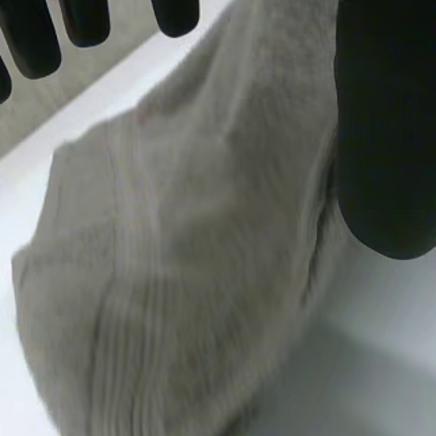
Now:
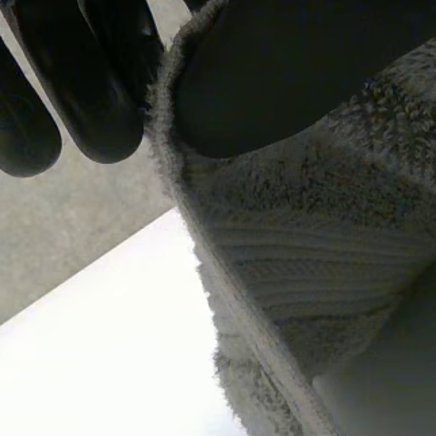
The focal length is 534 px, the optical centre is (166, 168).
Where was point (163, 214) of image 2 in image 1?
out of view
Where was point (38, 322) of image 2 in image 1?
out of view
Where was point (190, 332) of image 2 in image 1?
out of view
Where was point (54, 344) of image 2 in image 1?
out of view
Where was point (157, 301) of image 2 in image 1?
out of view
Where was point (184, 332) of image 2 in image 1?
out of view
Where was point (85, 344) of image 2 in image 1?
out of view
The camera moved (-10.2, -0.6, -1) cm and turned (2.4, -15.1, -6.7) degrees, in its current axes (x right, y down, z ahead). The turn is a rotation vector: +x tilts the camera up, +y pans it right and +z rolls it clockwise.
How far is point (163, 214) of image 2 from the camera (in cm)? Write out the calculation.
In image 1: out of view, so can't triangulate
Depth ≈ 72.1 cm
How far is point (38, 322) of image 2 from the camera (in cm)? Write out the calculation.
In image 1: out of view, so can't triangulate
Depth ≈ 63.3 cm
